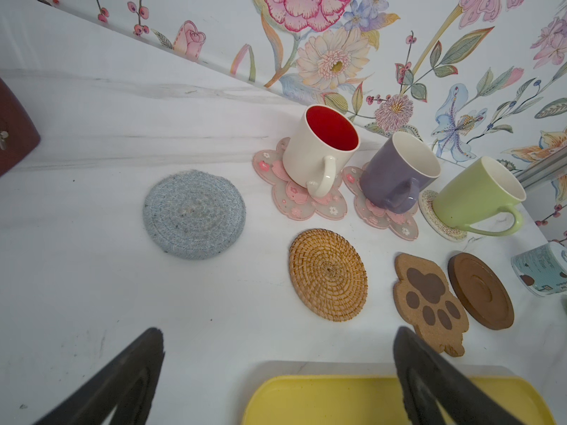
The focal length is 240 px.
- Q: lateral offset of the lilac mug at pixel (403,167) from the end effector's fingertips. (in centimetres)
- The arm's lateral step to align the jaws with the lilac mug at pixel (403,167) is 17.6 centimetres to the right.
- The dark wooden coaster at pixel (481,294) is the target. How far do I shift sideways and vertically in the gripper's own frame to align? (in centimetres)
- In gripper coordinates, pointing the fingers straight at the dark wooden coaster at pixel (481,294) calls for a shift of 31.6 centimetres to the right and 19.0 centimetres down.
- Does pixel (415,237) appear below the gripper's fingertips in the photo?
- No.
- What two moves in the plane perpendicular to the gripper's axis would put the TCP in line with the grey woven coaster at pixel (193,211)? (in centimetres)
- The sideways and vertical offset from the gripper's axis to the grey woven coaster at pixel (193,211) is 9.1 centimetres to the left and 3.4 centimetres down.
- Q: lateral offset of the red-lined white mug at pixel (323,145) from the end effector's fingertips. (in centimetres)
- The arm's lateral step to align the jaws with the red-lined white mug at pixel (323,145) is 5.7 centimetres to the right.
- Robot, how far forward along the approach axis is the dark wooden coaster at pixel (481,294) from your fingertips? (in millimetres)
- The remaining forward travel before the fingers are even with the dark wooden coaster at pixel (481,294) is 206 millimetres.
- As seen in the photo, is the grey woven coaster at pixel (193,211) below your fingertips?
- No.
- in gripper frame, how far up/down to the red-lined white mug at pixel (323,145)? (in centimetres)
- The up/down move of the end effector in its own frame that lines it up with the red-lined white mug at pixel (323,145) is 2.1 centimetres up.
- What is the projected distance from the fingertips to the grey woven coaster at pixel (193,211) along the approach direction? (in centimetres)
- In the gripper's forward direction, the gap from the tips to the grey woven coaster at pixel (193,211) measures 17.2 centimetres.
